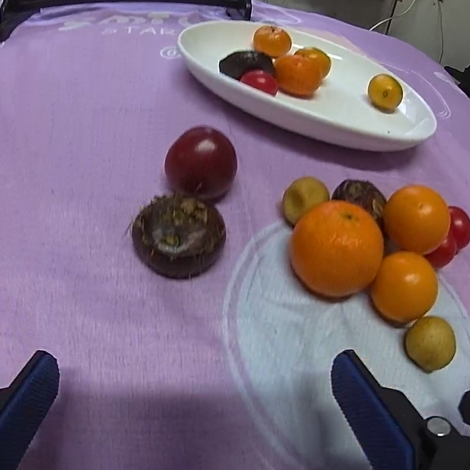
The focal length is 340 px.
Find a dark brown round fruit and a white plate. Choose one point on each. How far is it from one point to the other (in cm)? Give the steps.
Dark brown round fruit: at (178, 234), depth ~ 14.8 cm
White plate: at (334, 102), depth ~ 28.0 cm
Offset across the image ~ 19.4 cm
Depth offset = 28.0 - 14.8 = 13.2 cm
Straight-line distance = sqrt(offset across the image**2 + depth offset**2) = sqrt(19.4**2 + 13.2**2) = 23.5 cm
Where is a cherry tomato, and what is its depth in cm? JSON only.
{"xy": [259, 80], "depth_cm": 22.7}
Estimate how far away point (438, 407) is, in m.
0.126
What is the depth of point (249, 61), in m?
0.239
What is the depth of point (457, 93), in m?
0.396
